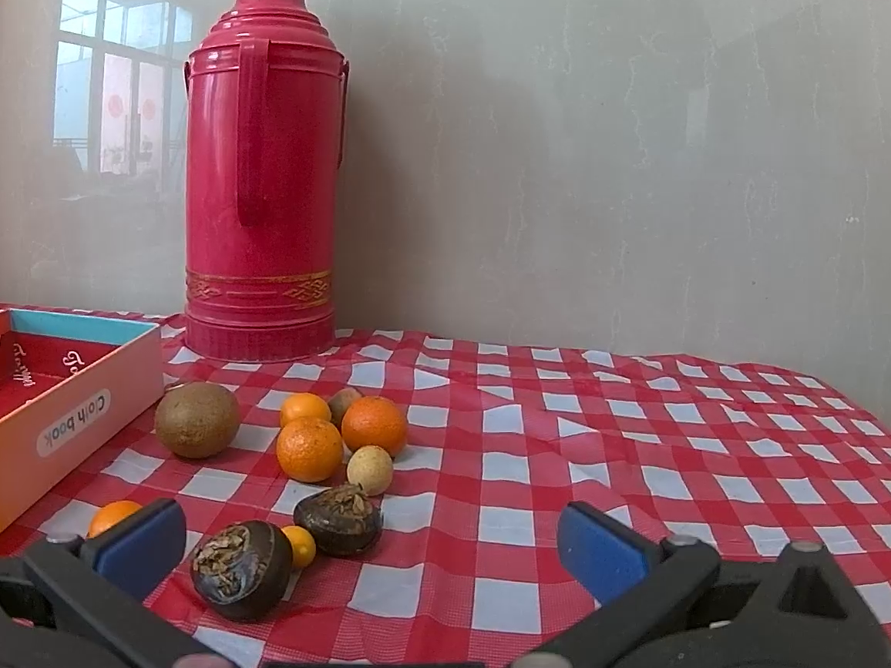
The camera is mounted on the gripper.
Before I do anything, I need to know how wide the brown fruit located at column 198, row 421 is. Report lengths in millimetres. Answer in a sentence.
The true width of the brown fruit located at column 198, row 421 is 53 millimetres.

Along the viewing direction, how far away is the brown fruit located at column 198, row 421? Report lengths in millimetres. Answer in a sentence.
The camera is separated from the brown fruit located at column 198, row 421 by 329 millimetres.

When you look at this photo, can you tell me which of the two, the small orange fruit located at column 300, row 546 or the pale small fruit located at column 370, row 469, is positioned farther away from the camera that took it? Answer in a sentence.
Looking at the small orange fruit located at column 300, row 546 and the pale small fruit located at column 370, row 469, the one further back is the pale small fruit.

